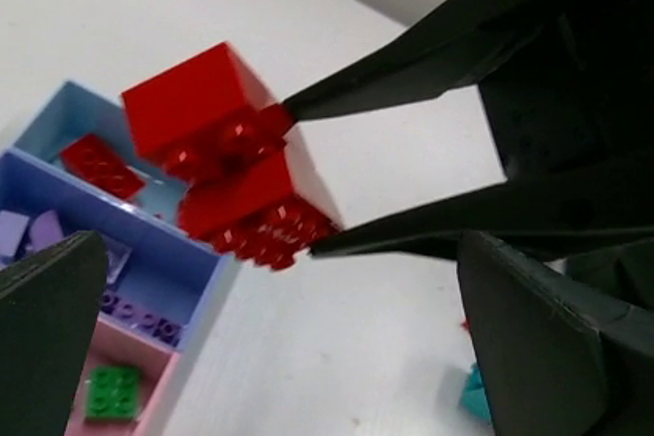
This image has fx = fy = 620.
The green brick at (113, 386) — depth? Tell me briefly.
Looks like 39.9 cm.
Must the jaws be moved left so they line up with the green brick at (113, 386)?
yes
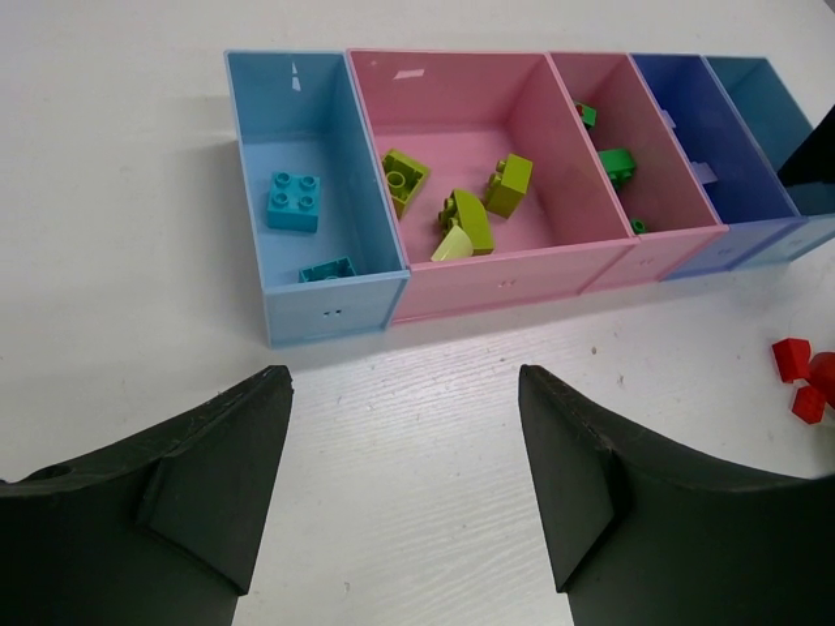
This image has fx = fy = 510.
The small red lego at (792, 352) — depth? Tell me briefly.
Looks like 38.2 cm.
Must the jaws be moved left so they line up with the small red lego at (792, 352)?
no
